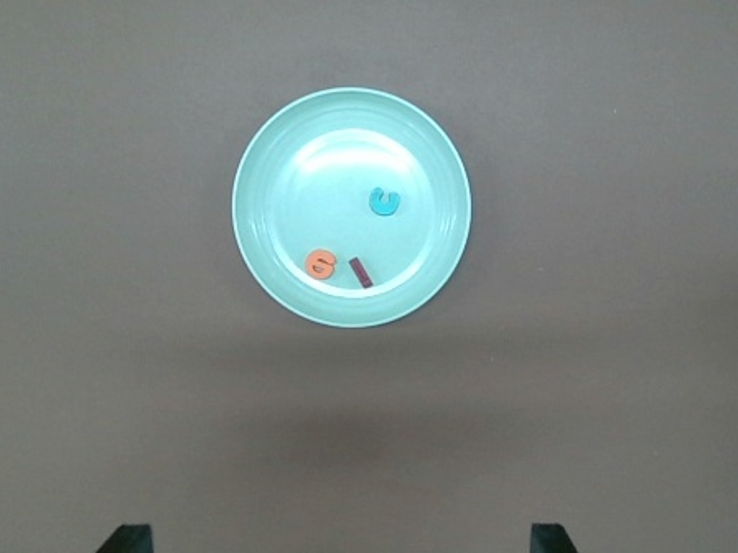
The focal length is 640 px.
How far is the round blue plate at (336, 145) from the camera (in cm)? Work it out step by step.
Real size: about 19.7 cm
Edges: (351, 88), (351, 326)
Apparent size = 326 - 88 = 238 px
Distance from the camera = focal length * real size / apparent size = 640 * 19.7 / 238 = 53.0 cm
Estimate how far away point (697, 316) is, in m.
0.57
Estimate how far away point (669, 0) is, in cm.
52.9
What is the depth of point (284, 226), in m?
0.55
